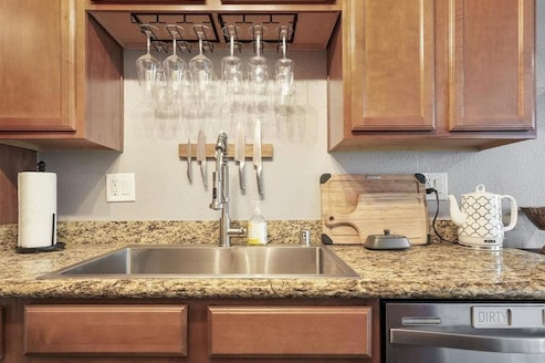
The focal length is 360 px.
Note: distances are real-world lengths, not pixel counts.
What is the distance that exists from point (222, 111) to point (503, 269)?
1.22 meters

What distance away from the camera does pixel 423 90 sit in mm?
1259

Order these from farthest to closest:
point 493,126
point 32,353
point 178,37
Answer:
point 178,37 > point 493,126 > point 32,353

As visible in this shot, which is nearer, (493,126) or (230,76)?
(493,126)

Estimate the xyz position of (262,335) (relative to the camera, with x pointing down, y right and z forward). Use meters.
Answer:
(0.39, -0.02, 0.91)

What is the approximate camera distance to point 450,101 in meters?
1.26

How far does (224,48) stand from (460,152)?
1143mm

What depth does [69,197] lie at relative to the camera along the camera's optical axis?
1634 millimetres

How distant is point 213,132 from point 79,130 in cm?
53

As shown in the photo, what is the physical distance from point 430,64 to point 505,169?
693 millimetres

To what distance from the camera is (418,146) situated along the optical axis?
156 centimetres

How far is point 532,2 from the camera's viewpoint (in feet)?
4.09

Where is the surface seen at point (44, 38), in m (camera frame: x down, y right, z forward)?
(-0.50, -0.79, 1.31)

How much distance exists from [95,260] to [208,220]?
49 cm

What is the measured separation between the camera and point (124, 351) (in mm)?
918

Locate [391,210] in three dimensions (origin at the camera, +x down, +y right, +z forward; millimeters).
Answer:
(127, 515, 1549)

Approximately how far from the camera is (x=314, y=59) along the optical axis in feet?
5.36

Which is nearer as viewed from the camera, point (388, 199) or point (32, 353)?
point (32, 353)

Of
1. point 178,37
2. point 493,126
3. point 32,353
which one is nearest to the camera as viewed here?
point 32,353

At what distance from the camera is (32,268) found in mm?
1102

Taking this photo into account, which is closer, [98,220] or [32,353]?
[32,353]

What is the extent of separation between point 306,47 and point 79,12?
871 mm

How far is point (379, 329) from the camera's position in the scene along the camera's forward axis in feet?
3.00
